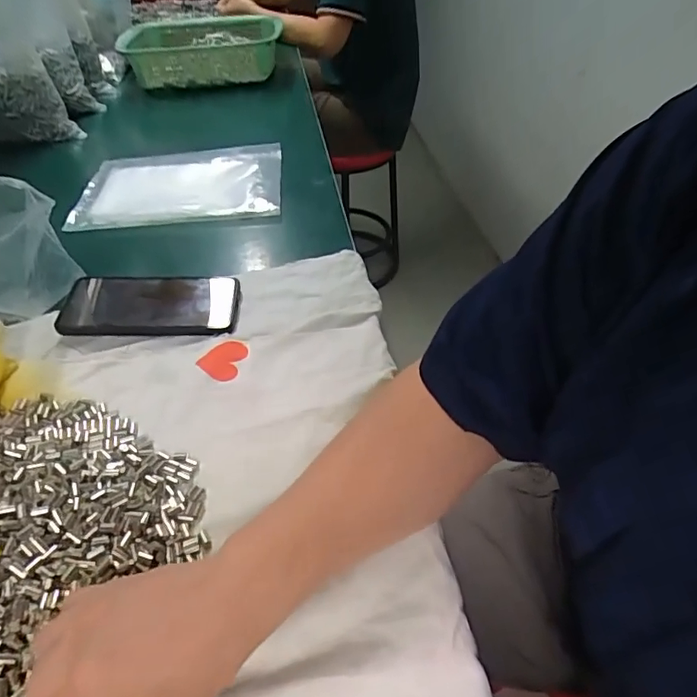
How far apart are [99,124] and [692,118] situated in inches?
37.80

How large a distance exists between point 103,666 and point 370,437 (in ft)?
0.579

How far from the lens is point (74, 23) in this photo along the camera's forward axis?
0.934 m

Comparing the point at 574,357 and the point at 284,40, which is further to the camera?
the point at 284,40

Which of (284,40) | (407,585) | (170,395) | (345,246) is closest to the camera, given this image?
(407,585)

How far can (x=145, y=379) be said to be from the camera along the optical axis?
18.01 inches

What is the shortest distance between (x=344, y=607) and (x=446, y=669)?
0.066 m

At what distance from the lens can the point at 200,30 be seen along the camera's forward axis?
1.118m

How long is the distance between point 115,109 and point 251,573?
96.3 centimetres

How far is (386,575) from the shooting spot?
327 mm

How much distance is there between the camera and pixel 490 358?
319 millimetres

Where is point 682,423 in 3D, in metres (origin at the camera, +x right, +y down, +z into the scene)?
(0.136, 0.030, 0.213)

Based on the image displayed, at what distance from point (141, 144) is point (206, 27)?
0.330 m

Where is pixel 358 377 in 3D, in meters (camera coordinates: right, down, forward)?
(0.008, 0.024, 0.449)

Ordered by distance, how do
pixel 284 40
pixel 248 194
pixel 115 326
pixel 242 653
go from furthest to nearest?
pixel 284 40
pixel 248 194
pixel 115 326
pixel 242 653

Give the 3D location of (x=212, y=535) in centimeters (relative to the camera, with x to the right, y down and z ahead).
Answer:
(-9.0, 12.4, 34.9)

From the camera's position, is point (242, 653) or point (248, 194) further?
point (248, 194)

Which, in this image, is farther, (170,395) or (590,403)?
(170,395)

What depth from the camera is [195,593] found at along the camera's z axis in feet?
0.858

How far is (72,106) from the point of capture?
2.914 ft

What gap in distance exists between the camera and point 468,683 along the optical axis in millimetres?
286

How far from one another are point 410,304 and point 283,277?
1441mm

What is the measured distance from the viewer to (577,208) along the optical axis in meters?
0.264
